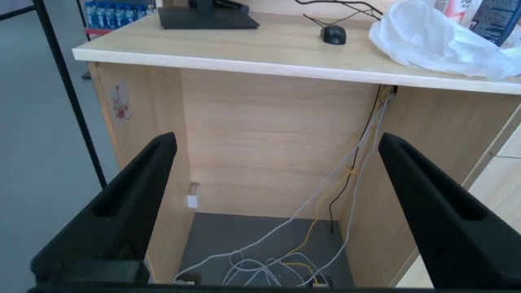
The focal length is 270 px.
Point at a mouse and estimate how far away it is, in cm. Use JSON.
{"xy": [333, 34], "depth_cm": 55.9}
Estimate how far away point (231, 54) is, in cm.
44.6
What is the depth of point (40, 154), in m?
1.580
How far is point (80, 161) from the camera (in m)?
1.553
